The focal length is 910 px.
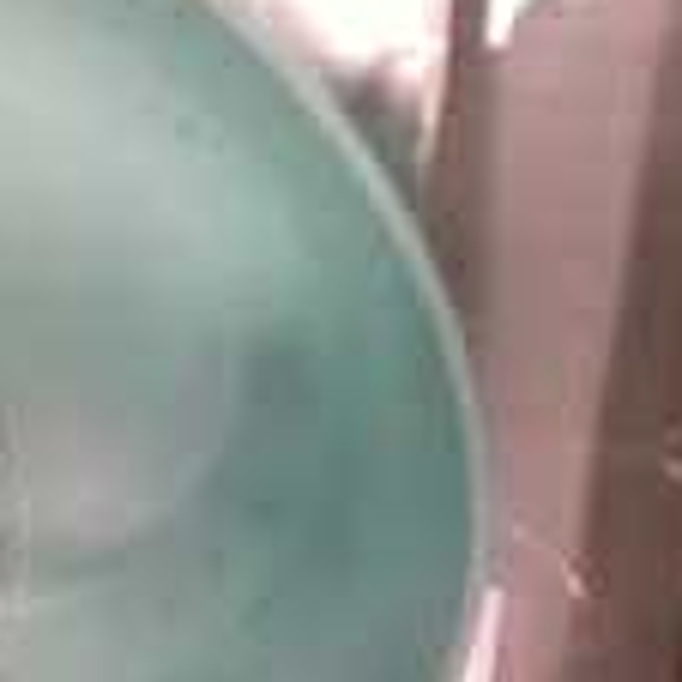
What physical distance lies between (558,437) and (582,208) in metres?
0.051

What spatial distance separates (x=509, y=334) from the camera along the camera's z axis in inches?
7.90

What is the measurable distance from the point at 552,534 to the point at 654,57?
0.105 metres

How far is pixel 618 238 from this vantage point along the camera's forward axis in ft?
0.634

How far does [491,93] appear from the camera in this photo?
19.0cm

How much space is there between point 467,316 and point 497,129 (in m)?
0.040

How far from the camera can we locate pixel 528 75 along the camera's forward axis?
18.8 centimetres

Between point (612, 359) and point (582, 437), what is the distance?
0.75 inches

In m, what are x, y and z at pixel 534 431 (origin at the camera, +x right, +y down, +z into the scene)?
(0.044, 0.021, 0.205)

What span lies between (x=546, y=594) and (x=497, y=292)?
7.2cm

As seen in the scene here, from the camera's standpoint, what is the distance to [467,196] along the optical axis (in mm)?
195

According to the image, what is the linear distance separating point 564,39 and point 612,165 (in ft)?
0.090

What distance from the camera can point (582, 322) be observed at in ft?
0.651

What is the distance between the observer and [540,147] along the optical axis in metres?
0.191

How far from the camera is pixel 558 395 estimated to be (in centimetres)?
20.3

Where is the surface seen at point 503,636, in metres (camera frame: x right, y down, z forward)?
(0.038, 0.069, 0.212)

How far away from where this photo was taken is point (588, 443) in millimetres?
204

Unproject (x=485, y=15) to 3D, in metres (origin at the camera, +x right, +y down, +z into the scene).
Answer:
(0.029, -0.066, 0.187)
